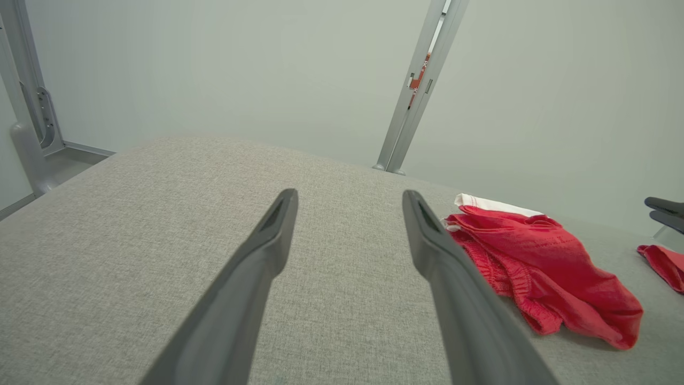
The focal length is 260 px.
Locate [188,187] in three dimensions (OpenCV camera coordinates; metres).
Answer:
(-0.173, 0.005, 0.295)

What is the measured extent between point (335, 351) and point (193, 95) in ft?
2.438

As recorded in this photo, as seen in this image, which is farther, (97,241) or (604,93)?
(604,93)

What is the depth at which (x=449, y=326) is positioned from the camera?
6.6cm

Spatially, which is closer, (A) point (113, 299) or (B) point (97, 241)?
(A) point (113, 299)

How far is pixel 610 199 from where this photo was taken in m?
0.776

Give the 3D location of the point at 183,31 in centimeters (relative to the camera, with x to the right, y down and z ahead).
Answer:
(-38.4, -37.2, 62.3)

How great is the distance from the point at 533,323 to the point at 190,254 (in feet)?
1.011

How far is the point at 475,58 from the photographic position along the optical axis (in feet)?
2.022

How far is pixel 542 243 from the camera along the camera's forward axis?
23.0 centimetres

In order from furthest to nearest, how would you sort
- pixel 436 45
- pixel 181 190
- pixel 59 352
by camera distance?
pixel 436 45
pixel 181 190
pixel 59 352

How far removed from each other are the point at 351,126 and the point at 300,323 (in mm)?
590

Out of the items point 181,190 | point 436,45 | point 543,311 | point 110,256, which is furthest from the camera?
point 436,45

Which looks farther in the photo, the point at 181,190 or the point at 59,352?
the point at 181,190

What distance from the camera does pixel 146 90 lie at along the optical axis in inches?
27.47

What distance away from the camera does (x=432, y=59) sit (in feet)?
2.048

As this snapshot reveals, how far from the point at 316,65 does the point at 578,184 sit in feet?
2.752

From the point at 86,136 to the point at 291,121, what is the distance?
0.650m

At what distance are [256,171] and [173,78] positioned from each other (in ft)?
1.750

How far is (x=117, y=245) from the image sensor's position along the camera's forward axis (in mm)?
215

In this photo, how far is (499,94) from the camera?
25.67 inches

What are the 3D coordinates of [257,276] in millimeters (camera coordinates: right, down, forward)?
(-22, 25, 70)

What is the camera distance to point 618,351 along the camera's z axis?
229 mm
